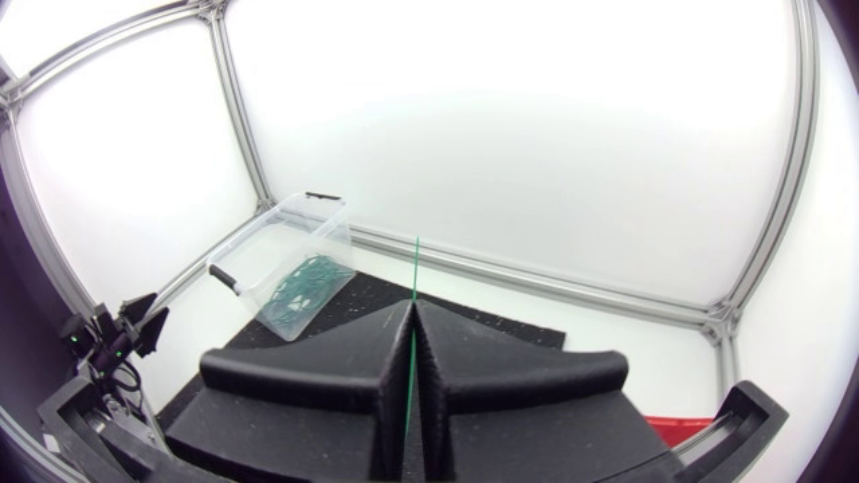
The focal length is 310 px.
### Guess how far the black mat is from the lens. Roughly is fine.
630 millimeters

